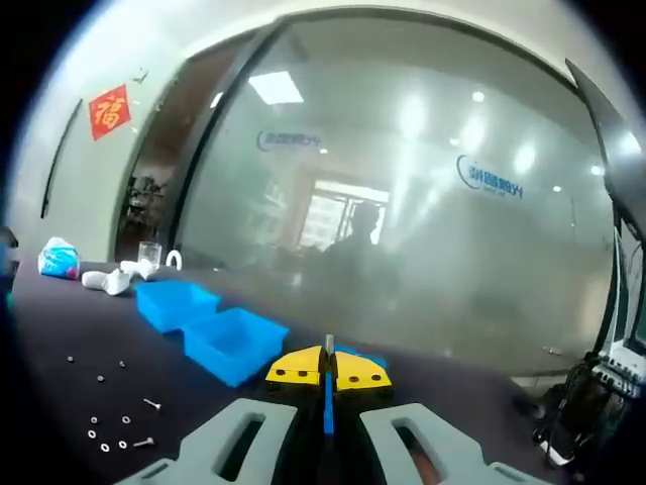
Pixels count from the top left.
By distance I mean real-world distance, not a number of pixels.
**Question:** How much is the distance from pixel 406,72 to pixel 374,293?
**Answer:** Roughly 0.767 meters

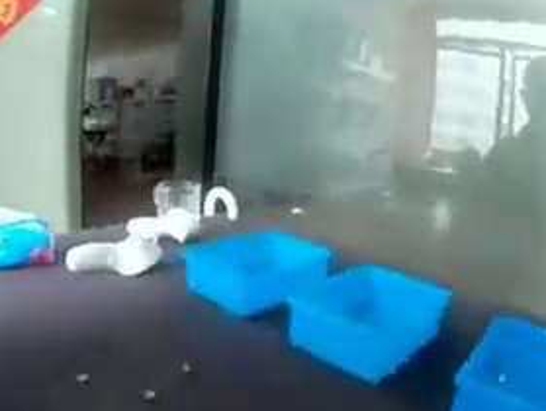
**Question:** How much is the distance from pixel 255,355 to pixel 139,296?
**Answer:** Roughly 0.178 meters

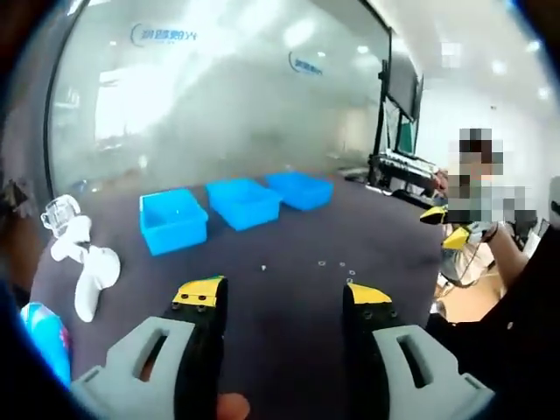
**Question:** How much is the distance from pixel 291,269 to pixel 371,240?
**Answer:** Roughly 0.199 meters

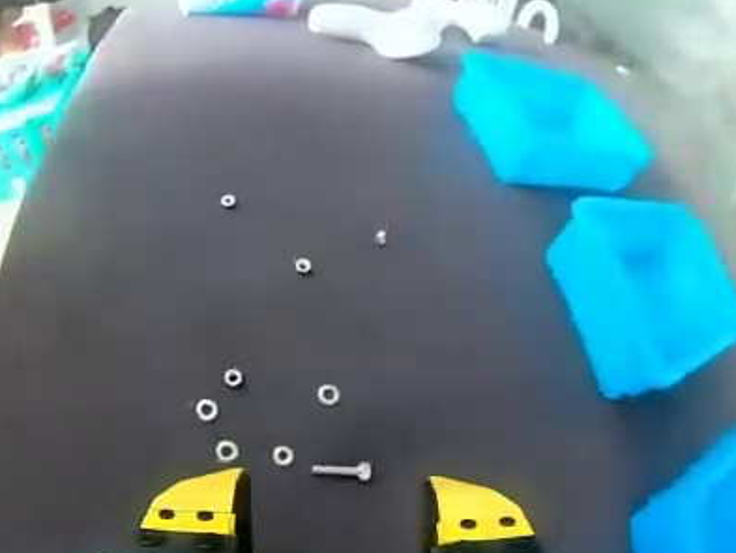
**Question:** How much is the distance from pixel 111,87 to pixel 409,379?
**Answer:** Roughly 0.341 meters

